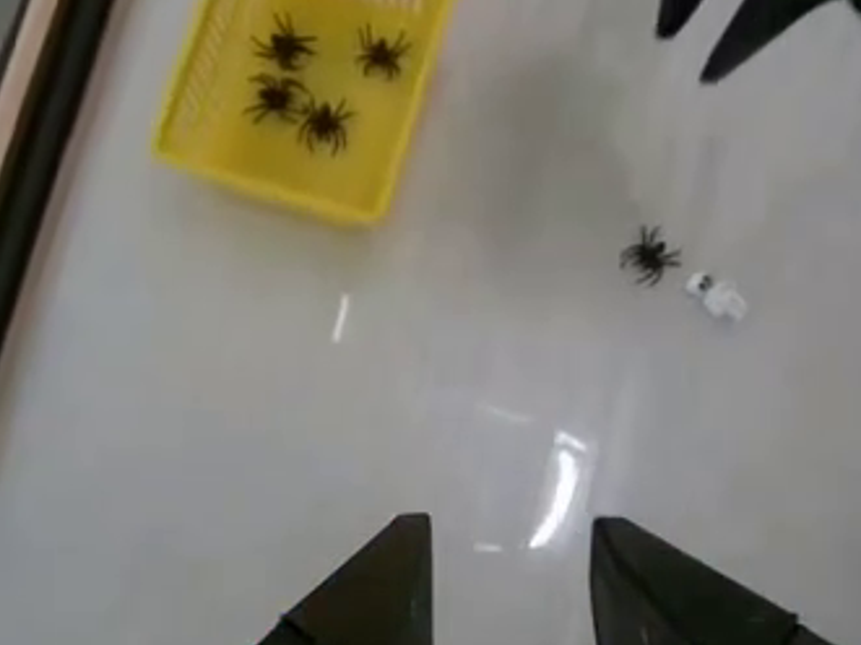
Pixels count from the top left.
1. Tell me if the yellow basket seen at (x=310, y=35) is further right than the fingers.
no
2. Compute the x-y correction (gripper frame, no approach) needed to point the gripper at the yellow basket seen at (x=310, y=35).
left 8 centimeters, up 9 centimeters
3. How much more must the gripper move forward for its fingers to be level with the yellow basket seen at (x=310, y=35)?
39 centimeters
